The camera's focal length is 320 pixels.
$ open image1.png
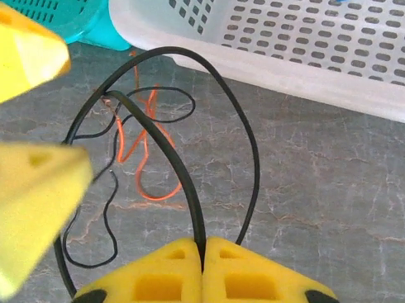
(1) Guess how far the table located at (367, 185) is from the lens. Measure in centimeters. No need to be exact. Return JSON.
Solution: {"value_cm": 25}
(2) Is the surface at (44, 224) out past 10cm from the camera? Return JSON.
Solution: {"value": false}
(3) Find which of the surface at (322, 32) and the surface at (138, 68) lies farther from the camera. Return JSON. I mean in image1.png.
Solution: {"value": "surface at (138, 68)"}
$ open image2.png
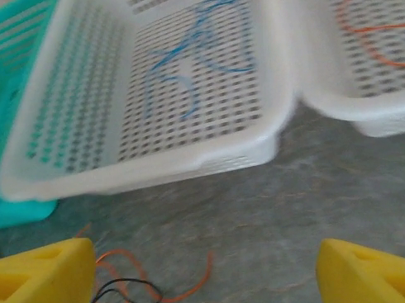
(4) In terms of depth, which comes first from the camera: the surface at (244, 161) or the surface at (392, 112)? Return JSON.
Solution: {"value": "surface at (392, 112)"}
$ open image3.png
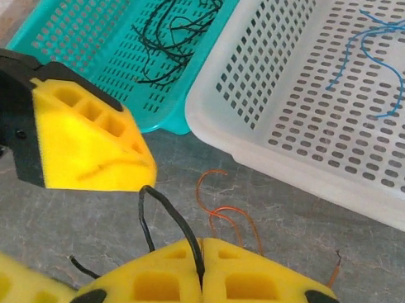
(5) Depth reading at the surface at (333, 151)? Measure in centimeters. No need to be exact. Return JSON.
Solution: {"value_cm": 31}
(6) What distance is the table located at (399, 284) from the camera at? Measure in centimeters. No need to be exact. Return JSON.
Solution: {"value_cm": 26}
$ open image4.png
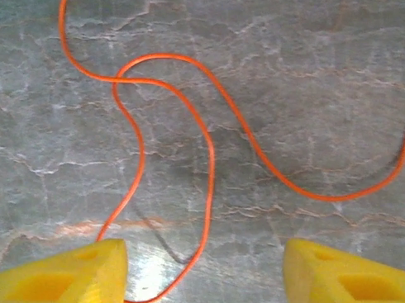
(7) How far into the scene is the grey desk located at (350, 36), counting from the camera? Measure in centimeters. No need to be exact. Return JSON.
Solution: {"value_cm": 13}
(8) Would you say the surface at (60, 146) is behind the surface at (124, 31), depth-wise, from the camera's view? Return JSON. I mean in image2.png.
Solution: {"value": false}
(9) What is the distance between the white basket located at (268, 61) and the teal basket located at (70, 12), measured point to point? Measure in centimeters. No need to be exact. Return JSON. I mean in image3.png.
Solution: {"value_cm": 27}
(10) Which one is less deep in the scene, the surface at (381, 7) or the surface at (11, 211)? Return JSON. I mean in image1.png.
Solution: {"value": "surface at (11, 211)"}
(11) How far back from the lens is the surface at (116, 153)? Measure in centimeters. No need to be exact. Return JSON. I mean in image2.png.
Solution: {"value_cm": 38}
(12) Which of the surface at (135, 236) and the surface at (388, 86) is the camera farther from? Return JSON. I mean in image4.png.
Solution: {"value": "surface at (135, 236)"}
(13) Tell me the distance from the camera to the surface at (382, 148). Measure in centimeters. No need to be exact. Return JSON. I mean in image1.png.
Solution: {"value_cm": 25}
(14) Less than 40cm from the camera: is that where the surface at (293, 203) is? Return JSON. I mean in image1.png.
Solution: {"value": true}
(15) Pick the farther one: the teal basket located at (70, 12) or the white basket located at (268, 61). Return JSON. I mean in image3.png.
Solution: {"value": "teal basket"}
